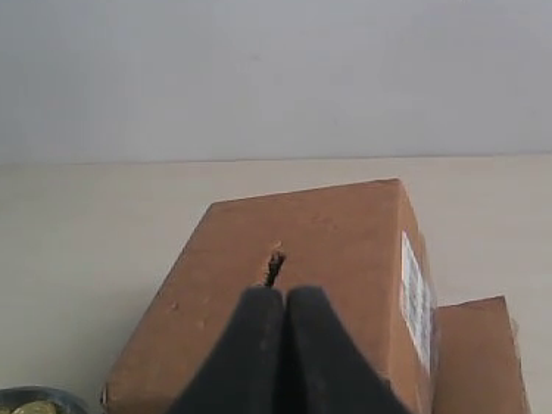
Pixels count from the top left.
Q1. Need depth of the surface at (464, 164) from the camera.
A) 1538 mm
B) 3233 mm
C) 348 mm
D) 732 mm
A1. D) 732 mm

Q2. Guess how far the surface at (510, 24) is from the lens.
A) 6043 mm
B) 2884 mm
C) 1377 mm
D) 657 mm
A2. D) 657 mm

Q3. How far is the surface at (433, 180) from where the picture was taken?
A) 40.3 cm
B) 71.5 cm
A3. B) 71.5 cm

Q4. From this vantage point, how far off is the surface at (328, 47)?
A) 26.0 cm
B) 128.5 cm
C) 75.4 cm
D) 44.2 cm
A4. C) 75.4 cm

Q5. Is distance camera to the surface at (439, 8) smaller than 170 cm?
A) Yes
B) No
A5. A) Yes

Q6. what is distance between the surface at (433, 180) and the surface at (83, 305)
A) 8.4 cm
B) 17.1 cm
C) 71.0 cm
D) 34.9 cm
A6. D) 34.9 cm

